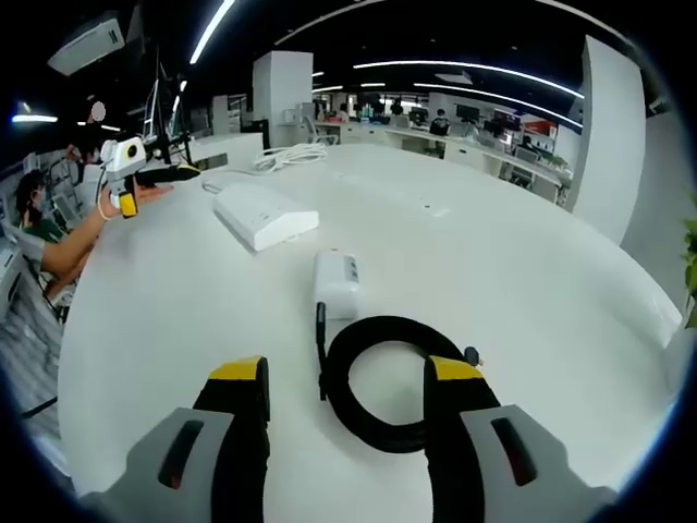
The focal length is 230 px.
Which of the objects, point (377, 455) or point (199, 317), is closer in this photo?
point (377, 455)

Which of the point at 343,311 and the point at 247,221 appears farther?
the point at 247,221

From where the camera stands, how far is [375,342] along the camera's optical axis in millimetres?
149

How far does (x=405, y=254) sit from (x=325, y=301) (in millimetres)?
132

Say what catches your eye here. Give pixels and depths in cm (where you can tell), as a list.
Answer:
- black cable coil (387,376)
- charger (334,284): 15.9 cm
- power strip (265,215): 26.6 cm

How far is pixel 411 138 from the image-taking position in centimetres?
262.0

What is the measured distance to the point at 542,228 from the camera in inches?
14.19

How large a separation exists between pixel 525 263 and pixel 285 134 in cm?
495.1

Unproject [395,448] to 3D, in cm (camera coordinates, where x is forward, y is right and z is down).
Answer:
(8.3, 2.4, 9.1)

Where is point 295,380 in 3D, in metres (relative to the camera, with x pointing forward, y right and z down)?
(0.142, -0.035, 0.083)

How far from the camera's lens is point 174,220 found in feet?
1.12

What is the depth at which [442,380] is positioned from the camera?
0.08 meters

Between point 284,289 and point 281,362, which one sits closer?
point 281,362

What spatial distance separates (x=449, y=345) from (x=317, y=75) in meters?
6.09

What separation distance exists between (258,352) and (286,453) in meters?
0.08

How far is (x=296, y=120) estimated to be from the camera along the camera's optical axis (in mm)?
3568

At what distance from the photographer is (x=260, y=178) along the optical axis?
0.52m

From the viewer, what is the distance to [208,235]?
0.29 meters
